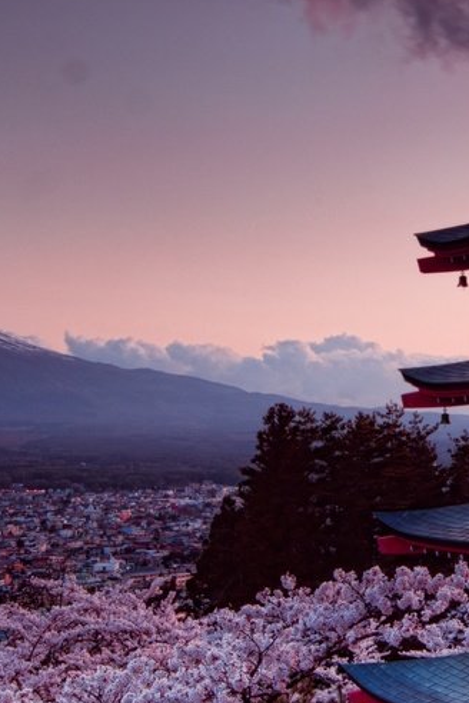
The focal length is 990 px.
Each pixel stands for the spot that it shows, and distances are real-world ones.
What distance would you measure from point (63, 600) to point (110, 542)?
42533 millimetres

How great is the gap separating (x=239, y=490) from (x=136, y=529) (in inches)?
1686

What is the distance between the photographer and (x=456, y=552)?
14024 mm

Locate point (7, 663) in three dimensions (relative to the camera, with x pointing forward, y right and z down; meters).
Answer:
(18.43, -4.03, 5.53)

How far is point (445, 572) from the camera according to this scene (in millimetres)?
31621

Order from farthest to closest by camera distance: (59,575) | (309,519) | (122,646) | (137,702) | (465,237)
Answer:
(59,575)
(309,519)
(122,646)
(465,237)
(137,702)

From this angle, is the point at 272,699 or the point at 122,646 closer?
the point at 272,699

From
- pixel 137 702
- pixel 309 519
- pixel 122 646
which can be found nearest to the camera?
pixel 137 702

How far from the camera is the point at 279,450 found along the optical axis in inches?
1330

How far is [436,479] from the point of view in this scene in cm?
3472

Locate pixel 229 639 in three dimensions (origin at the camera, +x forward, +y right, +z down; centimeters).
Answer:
(1181, -5, 331)

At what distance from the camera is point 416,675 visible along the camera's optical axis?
47.7ft

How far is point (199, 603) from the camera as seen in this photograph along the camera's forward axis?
115 feet

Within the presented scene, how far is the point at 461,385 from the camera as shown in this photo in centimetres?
1462

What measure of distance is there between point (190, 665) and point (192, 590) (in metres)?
24.3

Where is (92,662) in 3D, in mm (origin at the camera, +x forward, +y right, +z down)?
(20391, -2799, 6113)

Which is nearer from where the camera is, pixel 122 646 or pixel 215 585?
pixel 122 646

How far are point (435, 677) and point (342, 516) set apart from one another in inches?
758

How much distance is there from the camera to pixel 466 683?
13.9 m

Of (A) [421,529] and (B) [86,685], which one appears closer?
(B) [86,685]

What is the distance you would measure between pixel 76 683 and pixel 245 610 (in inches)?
184

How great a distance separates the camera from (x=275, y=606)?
47.3 ft

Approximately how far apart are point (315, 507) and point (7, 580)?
58.4 feet
